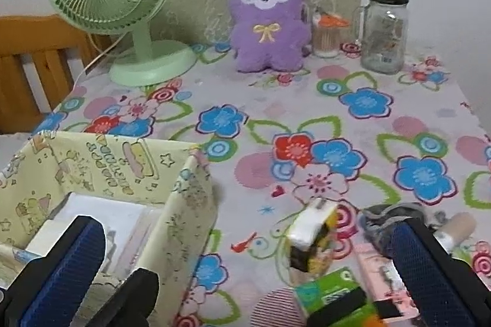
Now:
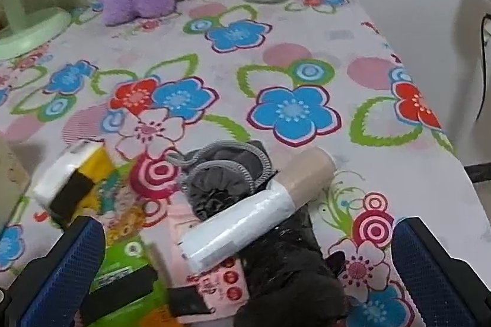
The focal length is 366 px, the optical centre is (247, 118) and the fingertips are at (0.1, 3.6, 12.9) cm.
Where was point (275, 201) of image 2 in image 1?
[445, 245]
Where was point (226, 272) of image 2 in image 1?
[406, 290]
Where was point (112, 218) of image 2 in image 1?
[327, 253]
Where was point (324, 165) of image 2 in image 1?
[470, 224]
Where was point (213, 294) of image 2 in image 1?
[402, 304]
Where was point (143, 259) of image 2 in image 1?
[354, 283]
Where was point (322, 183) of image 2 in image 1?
[468, 235]
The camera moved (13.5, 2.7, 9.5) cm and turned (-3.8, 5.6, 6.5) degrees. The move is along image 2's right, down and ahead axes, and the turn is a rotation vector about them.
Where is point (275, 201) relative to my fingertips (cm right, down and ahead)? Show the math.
Same point in image 1: (445, 245)
Lens distortion: too large to triangulate
Depth by eye ≈ 18.6 cm
Right of the camera = (x - centre x) · depth / focal length = (275 - 247) · 18.6 / 366 = 1.4 cm
Down from the camera = (y - centre y) · depth / focal length = (201 - 118) · 18.6 / 366 = 4.2 cm
Offset = (right, down, depth) - fingertips = (1.4, 4.2, 18.6) - (0.1, 3.6, 12.9) = (1.3, 0.6, 5.7) cm
Between the fingers? no
